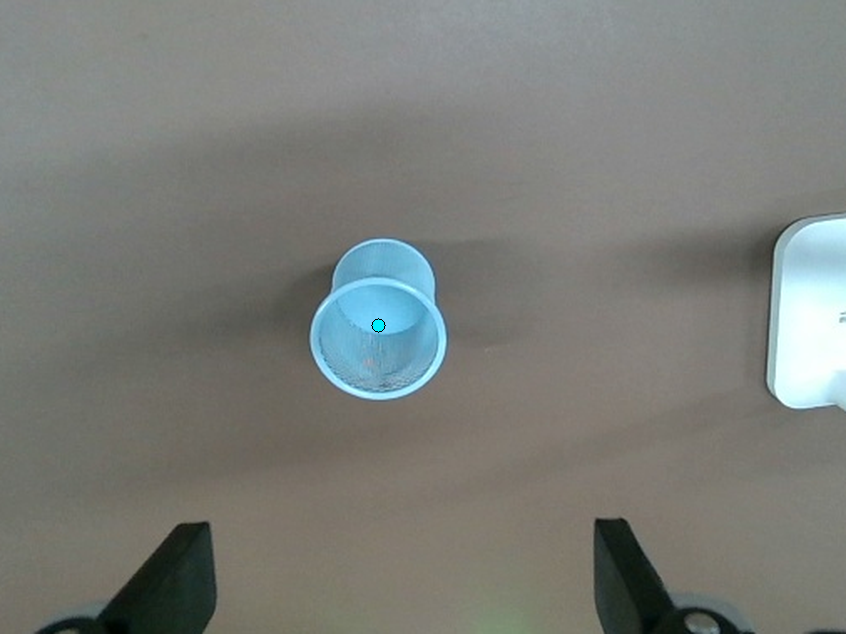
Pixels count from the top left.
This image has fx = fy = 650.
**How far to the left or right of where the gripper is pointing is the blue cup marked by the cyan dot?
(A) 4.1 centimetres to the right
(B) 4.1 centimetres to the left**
(B) 4.1 centimetres to the left

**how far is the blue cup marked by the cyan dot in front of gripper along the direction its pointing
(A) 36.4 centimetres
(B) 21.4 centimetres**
(A) 36.4 centimetres

